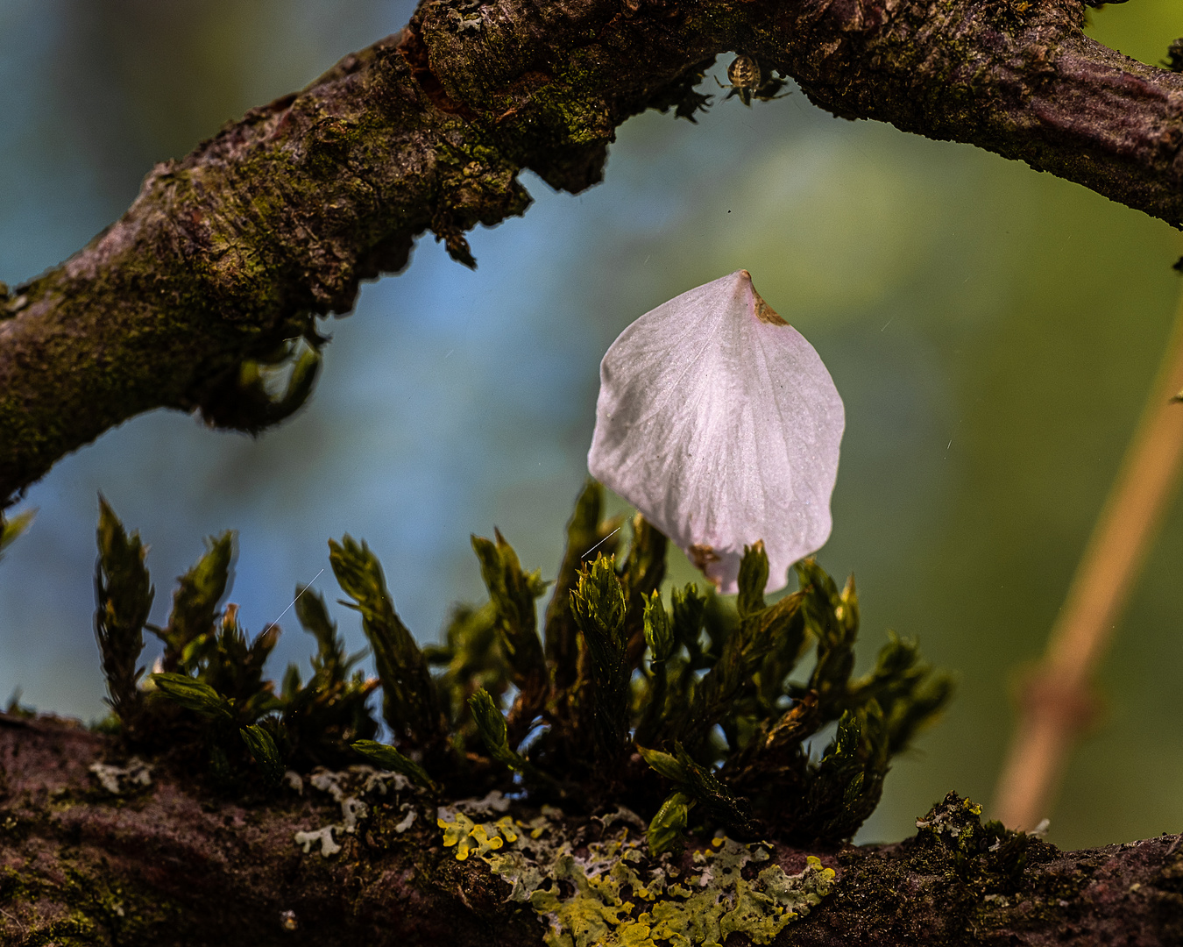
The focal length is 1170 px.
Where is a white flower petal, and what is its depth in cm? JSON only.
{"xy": [720, 429], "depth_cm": 5.6}
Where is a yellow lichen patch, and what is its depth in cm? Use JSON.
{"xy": [476, 835], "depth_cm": 5.9}
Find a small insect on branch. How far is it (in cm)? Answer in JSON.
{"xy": [753, 81], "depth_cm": 5.7}
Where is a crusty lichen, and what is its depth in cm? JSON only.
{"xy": [350, 801], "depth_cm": 6.1}
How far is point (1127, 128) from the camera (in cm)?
5.0
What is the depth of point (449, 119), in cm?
5.9
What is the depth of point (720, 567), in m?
0.062
